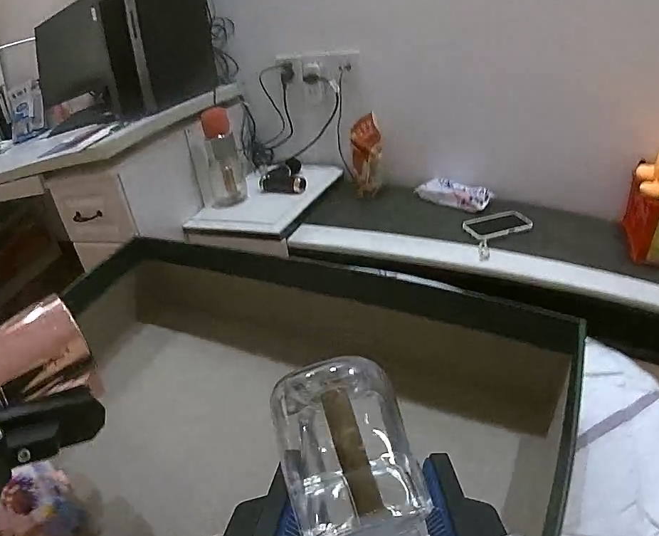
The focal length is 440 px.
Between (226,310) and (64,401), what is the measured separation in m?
0.138

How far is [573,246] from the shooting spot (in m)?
0.887

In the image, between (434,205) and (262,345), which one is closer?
(262,345)

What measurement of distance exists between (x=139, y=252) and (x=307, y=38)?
102.7cm

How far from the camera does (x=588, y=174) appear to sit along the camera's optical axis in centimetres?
97.9

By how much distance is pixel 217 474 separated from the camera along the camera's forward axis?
181 mm

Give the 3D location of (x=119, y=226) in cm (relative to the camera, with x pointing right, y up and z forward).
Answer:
(-49.6, 11.7, 96.3)

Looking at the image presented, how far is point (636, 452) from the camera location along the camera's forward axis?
158 millimetres

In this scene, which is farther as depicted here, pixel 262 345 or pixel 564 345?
pixel 262 345

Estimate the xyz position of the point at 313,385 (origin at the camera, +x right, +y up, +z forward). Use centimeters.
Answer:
(-0.4, -2.9, 10.5)

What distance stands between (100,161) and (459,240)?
2.675ft

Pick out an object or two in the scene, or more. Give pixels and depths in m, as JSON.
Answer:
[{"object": "matt brown stick", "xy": [353, 466], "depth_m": 0.089}]

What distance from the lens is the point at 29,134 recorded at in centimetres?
159.8

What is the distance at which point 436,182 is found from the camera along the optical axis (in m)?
1.157

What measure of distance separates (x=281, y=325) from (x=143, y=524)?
12.9cm

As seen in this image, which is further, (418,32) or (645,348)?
(418,32)

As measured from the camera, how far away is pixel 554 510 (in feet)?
0.343

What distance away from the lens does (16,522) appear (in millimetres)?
135
